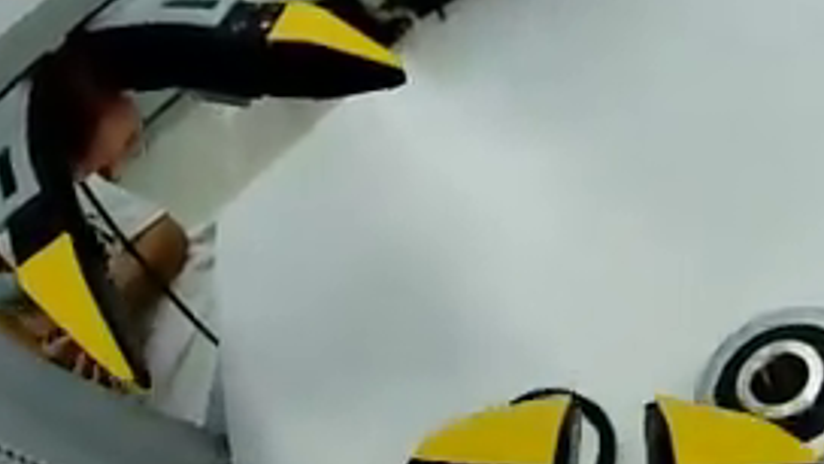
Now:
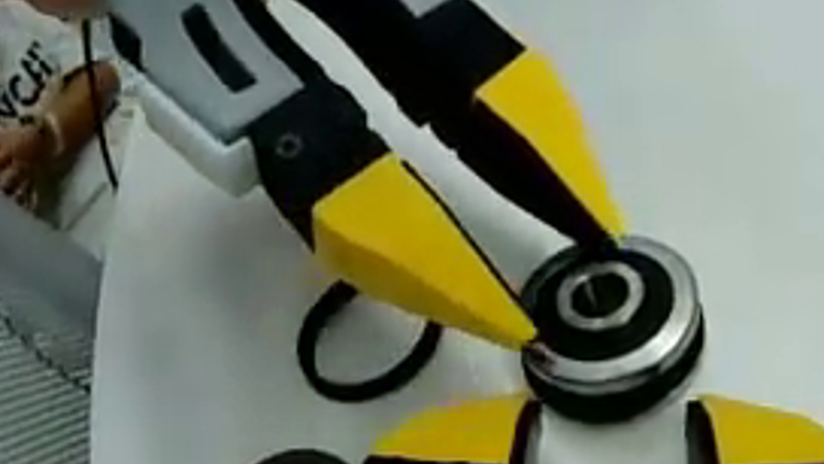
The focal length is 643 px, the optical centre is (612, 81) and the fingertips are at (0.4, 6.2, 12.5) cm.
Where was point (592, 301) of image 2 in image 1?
[770, 387]
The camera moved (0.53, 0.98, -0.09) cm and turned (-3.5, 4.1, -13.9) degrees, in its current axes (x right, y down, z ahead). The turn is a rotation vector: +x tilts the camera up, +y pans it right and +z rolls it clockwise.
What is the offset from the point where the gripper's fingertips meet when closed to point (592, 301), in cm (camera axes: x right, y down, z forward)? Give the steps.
Match in image 1: (770, 387)
Lens distortion: too large to triangulate
Depth ≈ 13.3 cm
Right of the camera ≈ -0.4 cm
Down from the camera ≈ 4.7 cm
From the fingertips = (right, down, depth) − fingertips = (-0.4, 4.7, 13.3) − (0.4, 6.2, 12.5) = (-0.8, -1.5, 0.8) cm
If I closed now, would that point be between the fingertips? maybe
